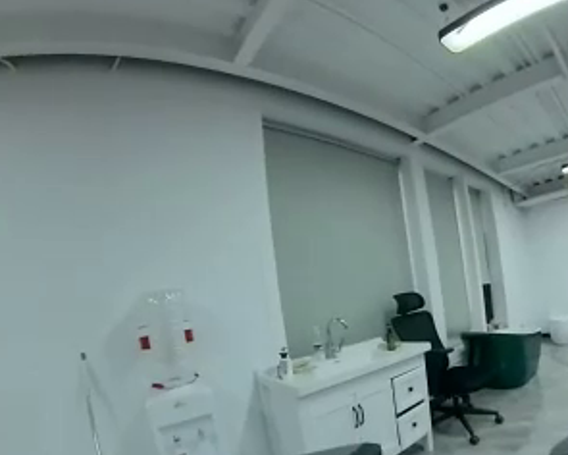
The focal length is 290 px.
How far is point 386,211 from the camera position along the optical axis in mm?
2844

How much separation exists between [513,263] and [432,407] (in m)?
3.27

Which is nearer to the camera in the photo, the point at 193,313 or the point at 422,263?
the point at 193,313

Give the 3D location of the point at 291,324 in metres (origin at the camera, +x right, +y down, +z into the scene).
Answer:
(0.033, 0.657, 1.959)

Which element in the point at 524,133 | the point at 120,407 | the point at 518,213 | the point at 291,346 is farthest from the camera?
the point at 518,213

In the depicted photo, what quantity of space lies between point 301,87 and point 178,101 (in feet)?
2.89

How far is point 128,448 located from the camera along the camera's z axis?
121.5 centimetres

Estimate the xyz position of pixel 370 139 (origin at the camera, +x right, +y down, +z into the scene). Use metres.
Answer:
(0.784, -0.869, 2.809)

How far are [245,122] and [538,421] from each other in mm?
3165

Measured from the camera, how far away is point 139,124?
1.83m

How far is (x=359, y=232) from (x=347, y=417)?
64.90 inches

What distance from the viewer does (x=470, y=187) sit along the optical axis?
377.3cm

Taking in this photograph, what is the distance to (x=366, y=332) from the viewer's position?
2.25 m

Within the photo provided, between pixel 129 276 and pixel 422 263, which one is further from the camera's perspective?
pixel 422 263

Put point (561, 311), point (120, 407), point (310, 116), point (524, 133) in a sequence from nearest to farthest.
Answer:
point (120, 407) < point (310, 116) < point (524, 133) < point (561, 311)

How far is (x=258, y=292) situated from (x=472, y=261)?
294.6 cm

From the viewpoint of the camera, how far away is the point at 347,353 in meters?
1.84

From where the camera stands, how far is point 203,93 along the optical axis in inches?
81.73

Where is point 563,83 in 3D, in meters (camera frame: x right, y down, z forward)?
(2.490, -1.672, 2.057)

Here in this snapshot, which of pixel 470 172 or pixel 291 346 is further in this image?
pixel 470 172

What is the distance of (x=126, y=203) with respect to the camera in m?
1.66

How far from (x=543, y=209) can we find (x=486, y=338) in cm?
346.7

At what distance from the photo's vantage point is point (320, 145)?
2661mm
